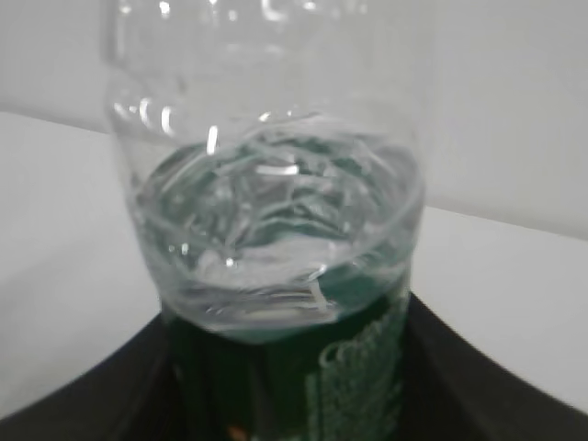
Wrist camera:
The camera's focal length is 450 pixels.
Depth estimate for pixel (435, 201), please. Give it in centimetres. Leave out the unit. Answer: 48.5
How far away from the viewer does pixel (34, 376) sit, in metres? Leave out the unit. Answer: 0.305
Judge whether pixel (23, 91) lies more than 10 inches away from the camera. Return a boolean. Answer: True
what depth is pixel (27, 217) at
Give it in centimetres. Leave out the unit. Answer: 48.4
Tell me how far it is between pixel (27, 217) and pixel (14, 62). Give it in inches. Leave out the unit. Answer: 11.8
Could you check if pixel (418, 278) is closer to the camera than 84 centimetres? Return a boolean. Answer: True
